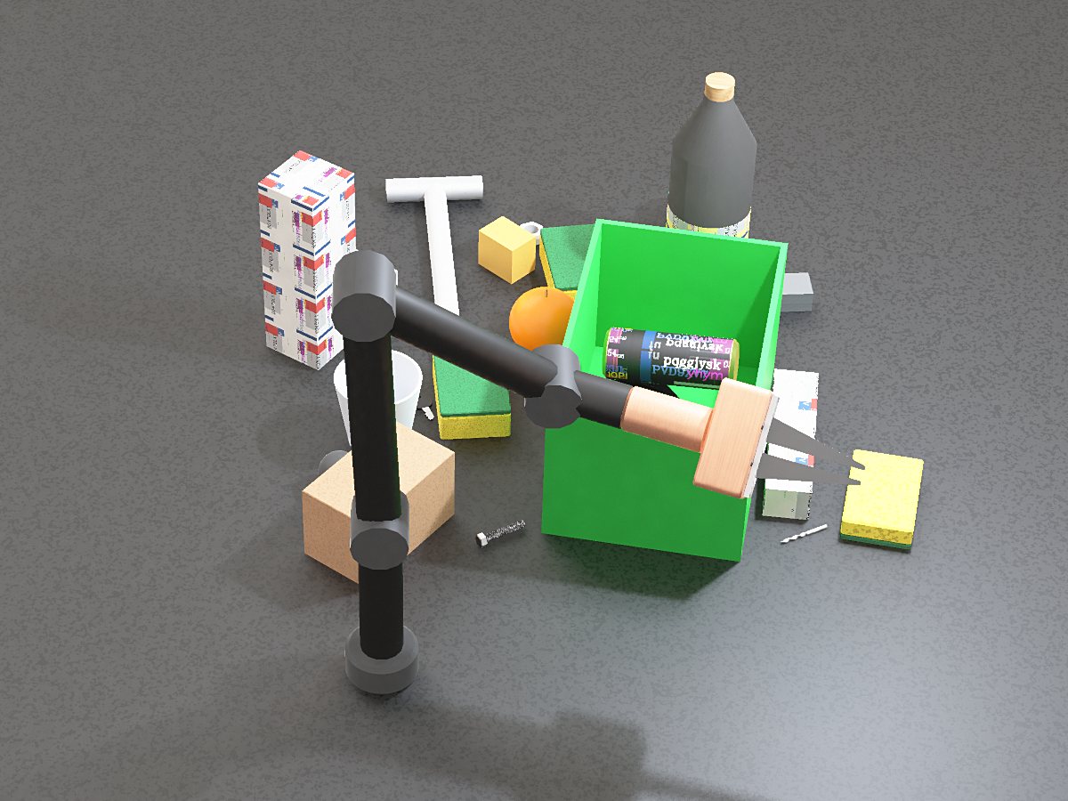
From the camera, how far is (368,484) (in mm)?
2338

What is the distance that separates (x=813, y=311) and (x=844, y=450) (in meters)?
0.228

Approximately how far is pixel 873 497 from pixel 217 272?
0.785m

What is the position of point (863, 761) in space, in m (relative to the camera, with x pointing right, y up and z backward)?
(0.303, -0.331, -2.452)

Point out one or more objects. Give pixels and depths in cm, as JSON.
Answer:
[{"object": "can", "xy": [669, 358], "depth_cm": 268.5}, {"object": "bolt", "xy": [497, 533], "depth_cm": 265.2}]

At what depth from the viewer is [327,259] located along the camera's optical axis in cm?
276.9

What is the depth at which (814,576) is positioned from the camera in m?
2.632

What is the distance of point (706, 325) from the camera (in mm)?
2836

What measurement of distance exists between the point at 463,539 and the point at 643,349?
0.265m

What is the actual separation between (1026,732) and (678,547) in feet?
1.278

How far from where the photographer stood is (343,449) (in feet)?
9.032

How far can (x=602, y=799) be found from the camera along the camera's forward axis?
241.0 centimetres

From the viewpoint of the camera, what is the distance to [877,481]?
2699mm

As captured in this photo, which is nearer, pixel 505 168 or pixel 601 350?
pixel 601 350

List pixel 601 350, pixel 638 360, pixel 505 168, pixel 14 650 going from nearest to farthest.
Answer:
pixel 14 650 < pixel 638 360 < pixel 601 350 < pixel 505 168

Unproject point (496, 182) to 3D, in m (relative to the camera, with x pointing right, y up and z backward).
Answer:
(-0.044, 0.253, -3.104)

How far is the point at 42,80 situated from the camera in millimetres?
3235
